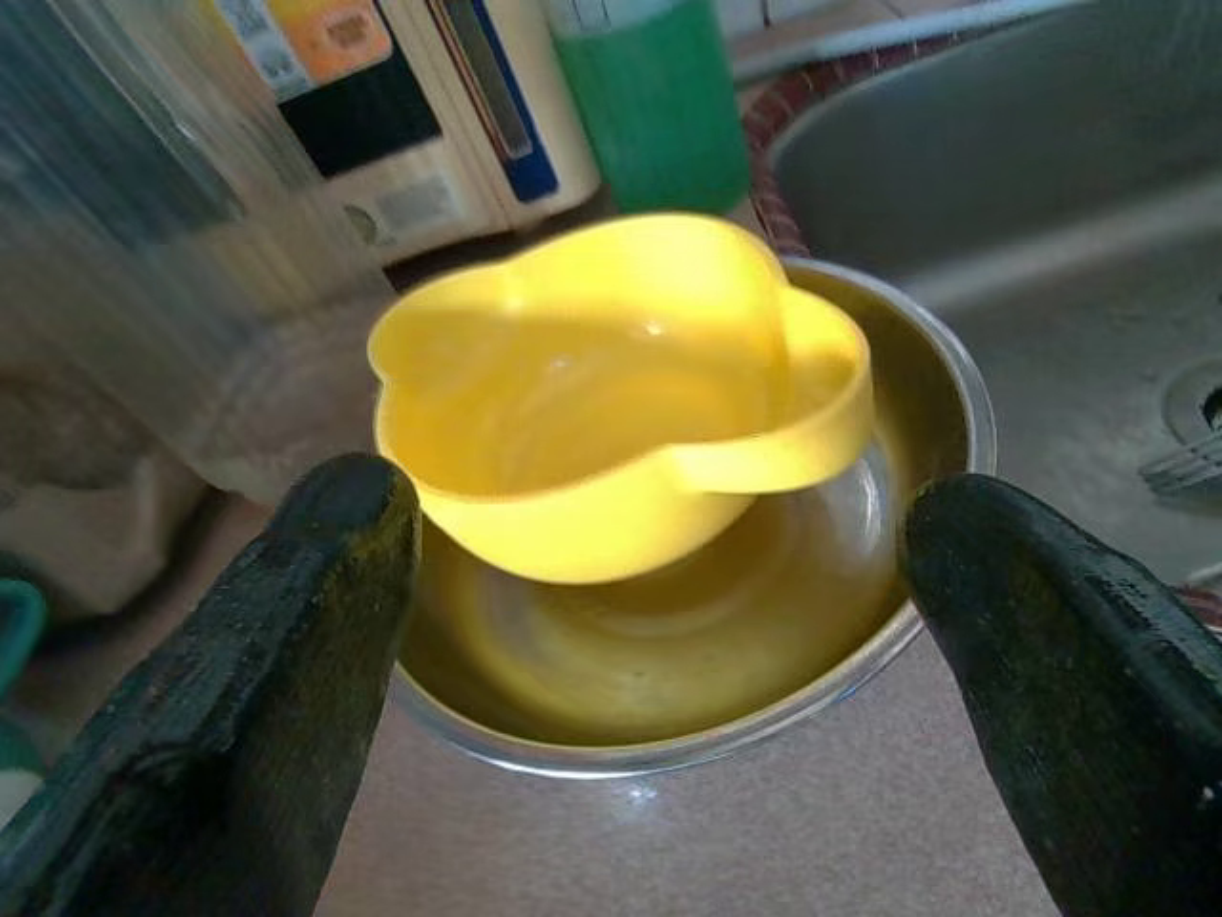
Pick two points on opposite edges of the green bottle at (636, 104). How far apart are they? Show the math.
Actual size ≈ 5.8 cm
Endpoints: (583, 118), (730, 82)
Apparent size = √((730 − 583)² + (118 − 82)²) = 151 px
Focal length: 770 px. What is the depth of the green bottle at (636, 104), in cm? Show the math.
Depth = focal length × actual size ÷ apparent size = 770 × 5.8 ÷ 151 = 29.6 cm
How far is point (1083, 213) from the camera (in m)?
0.433
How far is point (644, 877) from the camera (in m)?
0.158
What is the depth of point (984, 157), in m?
0.407
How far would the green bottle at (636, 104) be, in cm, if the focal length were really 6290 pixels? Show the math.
Depth = focal length × actual size ÷ apparent size = 6290 × 5.8 ÷ 151 = 241.6 cm
